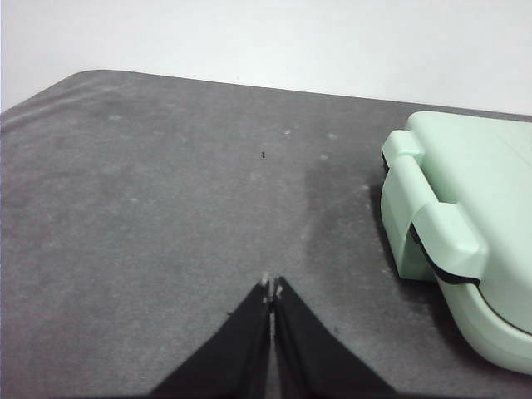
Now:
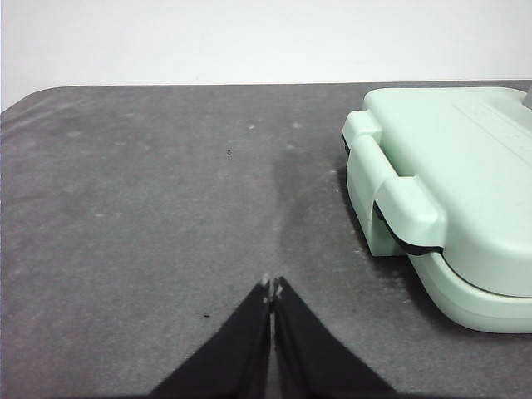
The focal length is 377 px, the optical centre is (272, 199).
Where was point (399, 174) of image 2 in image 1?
[440, 200]
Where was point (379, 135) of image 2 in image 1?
[421, 158]
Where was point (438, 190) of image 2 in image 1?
[481, 221]
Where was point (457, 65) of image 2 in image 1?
[500, 95]
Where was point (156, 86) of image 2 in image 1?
[197, 81]
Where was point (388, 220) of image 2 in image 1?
[425, 245]
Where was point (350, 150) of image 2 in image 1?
[389, 168]
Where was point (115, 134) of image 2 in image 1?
[154, 122]
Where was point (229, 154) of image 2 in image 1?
[263, 156]
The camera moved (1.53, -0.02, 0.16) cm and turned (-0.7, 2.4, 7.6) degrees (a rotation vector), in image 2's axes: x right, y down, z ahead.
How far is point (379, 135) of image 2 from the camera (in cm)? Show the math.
Same point in image 1: (421, 158)
Lens distortion: small
Corrected for the turn = (421, 158) rotated by (0.7, -2.4, -7.6) degrees = (396, 136)
Disparity in x = 396 - 379 = 17 px
Pixels from centre = 396 - 272 = 124 px
Depth = (focal length * move right - pixels from centre * move ahead) / disparity = (377 * 1.53 - 124 * 0.16) / 17 = (576.81 - 19.84) / 17 = 556.97 / 17 = 32.8 cm
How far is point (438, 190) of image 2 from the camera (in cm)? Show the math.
Same point in image 1: (481, 221)
Lens distortion: small
Corrected for the turn = (481, 221) rotated by (0.7, -2.4, -7.6) degrees = (462, 190)
Disparity in x = 462 - 438 = 24 px
Pixels from centre = 462 - 272 = 190 px
Depth = (focal length * move right - pixels from centre * move ahead) / disparity = (377 * 1.53 - 190 * 0.16) / 24 = (576.81 - 30.4) / 24 = 546.41 / 24 = 22.8 cm
